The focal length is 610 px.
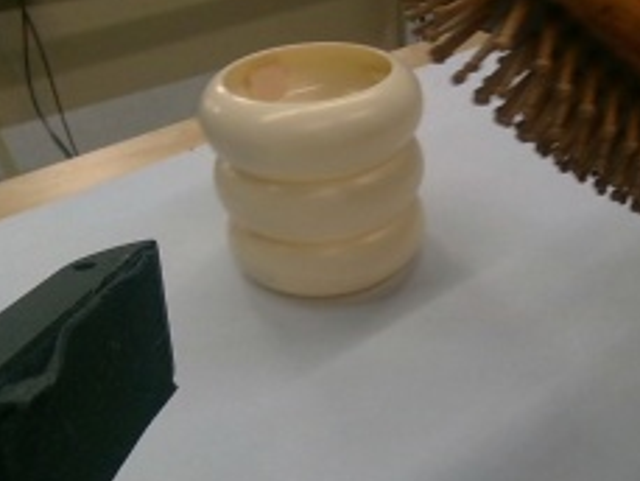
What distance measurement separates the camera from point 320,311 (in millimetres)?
297

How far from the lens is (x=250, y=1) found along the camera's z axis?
1.62 m

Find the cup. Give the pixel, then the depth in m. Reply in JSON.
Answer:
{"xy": [314, 169], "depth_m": 0.257}

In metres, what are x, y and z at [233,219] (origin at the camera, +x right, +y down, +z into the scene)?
(-0.041, -0.010, 0.304)

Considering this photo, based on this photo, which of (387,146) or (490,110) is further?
(490,110)

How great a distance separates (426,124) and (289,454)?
293mm

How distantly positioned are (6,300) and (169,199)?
0.359 ft

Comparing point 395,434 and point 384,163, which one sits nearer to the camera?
point 395,434

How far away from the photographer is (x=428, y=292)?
298 millimetres

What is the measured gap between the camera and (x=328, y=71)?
0.31 meters

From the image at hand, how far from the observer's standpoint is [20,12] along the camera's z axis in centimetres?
138.1

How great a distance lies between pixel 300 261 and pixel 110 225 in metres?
0.15

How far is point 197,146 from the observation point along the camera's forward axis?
50.6 cm

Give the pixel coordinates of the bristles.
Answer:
(574, 99)

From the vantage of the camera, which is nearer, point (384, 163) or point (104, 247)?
point (384, 163)

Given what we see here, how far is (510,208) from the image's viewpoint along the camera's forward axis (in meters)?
0.35

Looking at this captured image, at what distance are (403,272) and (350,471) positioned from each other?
0.390 feet

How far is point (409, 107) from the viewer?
266 millimetres

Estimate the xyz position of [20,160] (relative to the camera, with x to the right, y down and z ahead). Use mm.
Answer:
(-713, -191, 1577)
